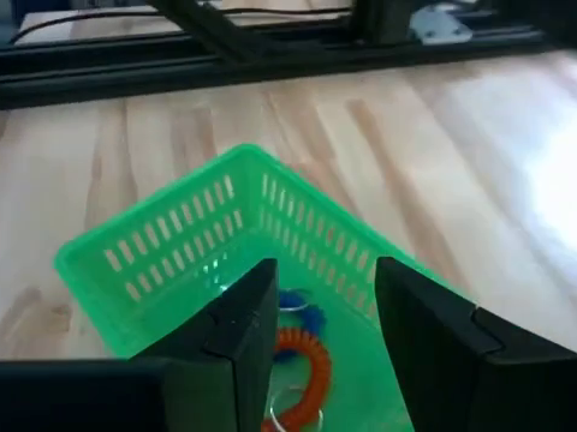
Depth reading at the point at (369, 225) (centimeters)? -> 25.3
I need to know which of the point at (120, 238) and the point at (442, 137) is farther from the camera. -> point at (442, 137)
Going by depth from the camera, is the point at (164, 147) the nearer one relative to the point at (460, 363)? -> no
how far away is the point at (329, 71) from the camera in this shot
(Unit: centimeters) -> 36.2
So how far away from us is the point at (529, 136) in this picture (centimeters)? -> 31.1
Calculate the distance from the point at (164, 147) to the point at (529, 136). (Unit: centimeters) -> 29.1
